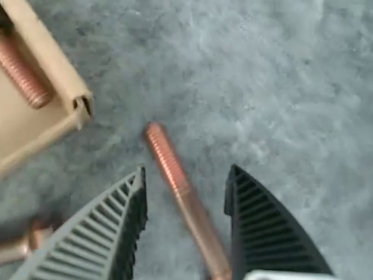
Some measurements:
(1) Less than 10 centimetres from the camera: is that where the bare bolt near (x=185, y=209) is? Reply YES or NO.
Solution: NO.
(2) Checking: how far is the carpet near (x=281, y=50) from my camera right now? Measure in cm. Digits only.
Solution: 16.0
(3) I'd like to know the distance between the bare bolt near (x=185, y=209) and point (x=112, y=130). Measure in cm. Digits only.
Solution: 4.6
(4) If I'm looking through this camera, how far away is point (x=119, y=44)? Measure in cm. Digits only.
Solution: 15.1
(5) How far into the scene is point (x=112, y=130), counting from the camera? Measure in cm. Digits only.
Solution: 14.7
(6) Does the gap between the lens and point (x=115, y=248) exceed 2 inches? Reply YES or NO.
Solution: YES.
